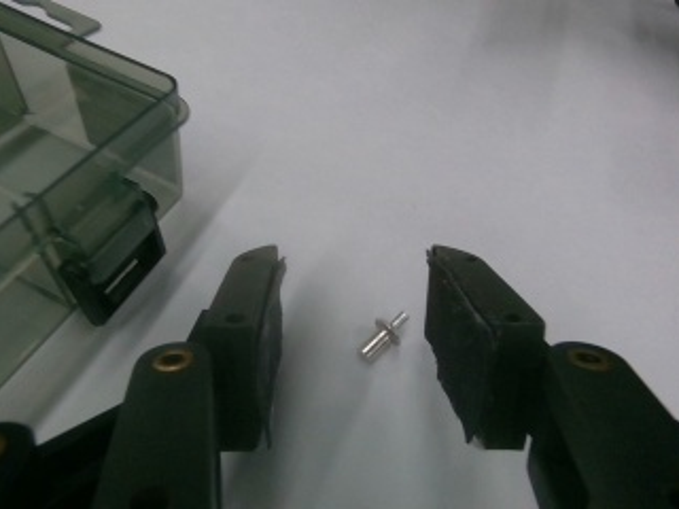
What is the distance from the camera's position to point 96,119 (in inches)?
5.26

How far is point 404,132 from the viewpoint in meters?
0.186

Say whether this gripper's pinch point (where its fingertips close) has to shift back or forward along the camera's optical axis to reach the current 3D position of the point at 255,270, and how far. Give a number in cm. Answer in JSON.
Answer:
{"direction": "back", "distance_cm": 2.6}

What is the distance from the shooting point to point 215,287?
12.8 centimetres

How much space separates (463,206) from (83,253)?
0.407 ft

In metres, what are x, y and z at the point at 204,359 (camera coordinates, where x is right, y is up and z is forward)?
(-0.019, -0.015, 0.065)

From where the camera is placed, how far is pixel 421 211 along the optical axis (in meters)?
0.163

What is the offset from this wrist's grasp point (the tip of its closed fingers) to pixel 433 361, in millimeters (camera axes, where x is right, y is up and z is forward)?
(24, -22, 15)

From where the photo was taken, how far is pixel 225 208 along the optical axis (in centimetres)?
14.5

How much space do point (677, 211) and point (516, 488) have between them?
0.465 feet

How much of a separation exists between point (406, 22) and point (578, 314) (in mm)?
170

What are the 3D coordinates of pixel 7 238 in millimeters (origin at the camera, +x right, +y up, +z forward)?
(-61, 3, 80)

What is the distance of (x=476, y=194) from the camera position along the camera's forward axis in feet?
0.569

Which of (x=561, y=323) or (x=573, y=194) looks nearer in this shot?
(x=561, y=323)

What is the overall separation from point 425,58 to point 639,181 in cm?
10.8

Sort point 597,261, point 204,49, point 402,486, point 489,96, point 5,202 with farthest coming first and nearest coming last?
point 489,96, point 204,49, point 597,261, point 402,486, point 5,202

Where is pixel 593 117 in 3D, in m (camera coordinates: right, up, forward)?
(0.117, 0.063, 0.220)

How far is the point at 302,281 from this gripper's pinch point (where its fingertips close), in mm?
25

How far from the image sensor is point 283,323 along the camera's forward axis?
126mm

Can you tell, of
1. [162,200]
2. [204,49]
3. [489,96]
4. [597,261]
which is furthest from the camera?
[489,96]

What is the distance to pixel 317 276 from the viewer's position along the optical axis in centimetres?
13.8

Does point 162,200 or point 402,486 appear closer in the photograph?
point 402,486

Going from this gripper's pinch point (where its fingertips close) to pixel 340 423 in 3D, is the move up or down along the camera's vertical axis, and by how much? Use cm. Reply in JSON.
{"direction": "down", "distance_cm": 3.4}

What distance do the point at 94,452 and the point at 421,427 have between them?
0.080 metres

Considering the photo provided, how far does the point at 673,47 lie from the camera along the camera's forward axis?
0.283 m

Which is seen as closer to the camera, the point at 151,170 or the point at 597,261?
the point at 151,170

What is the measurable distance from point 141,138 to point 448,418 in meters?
0.103
